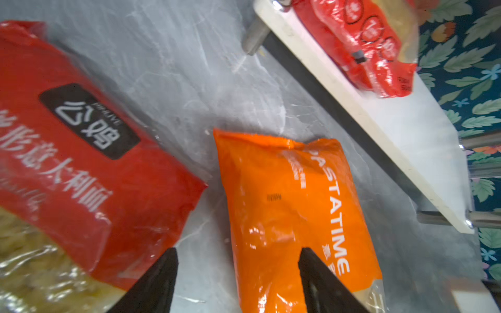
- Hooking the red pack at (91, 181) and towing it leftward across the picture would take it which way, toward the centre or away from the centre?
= away from the centre
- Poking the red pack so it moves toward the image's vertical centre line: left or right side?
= left
